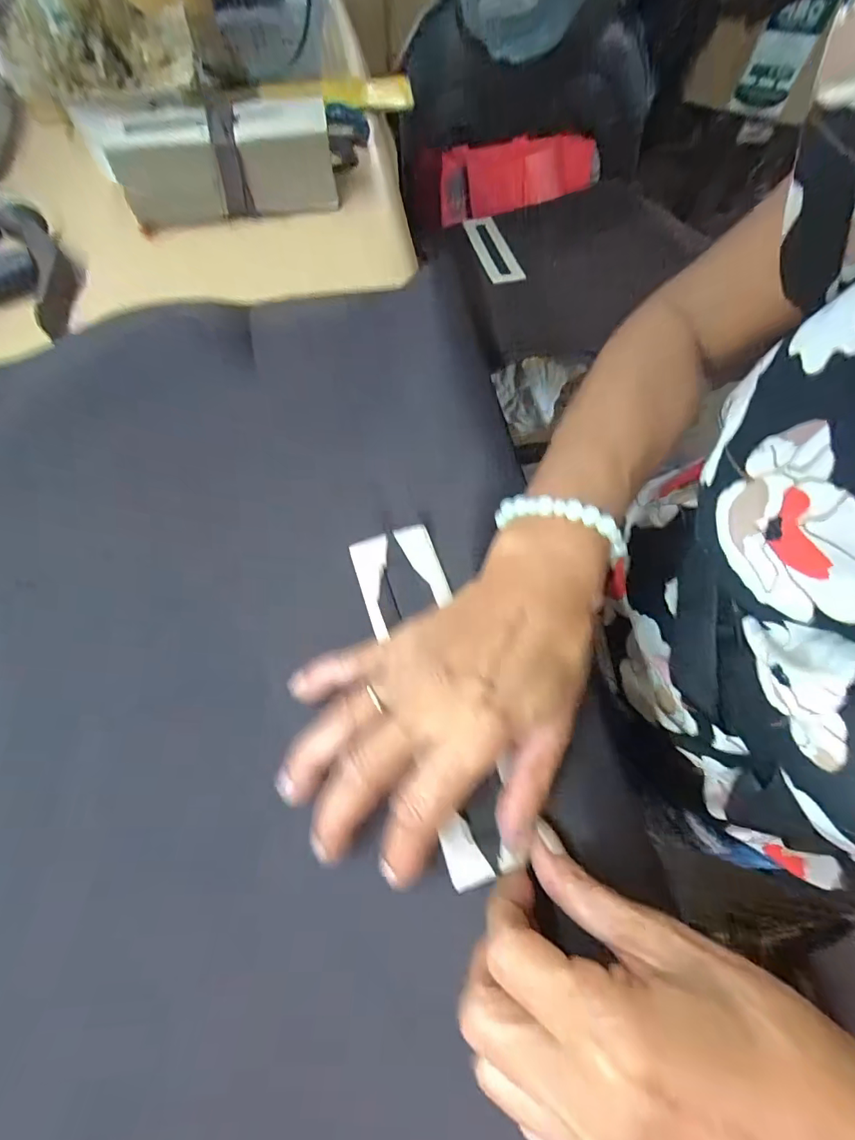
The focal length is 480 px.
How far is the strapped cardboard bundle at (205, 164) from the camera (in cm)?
35.9
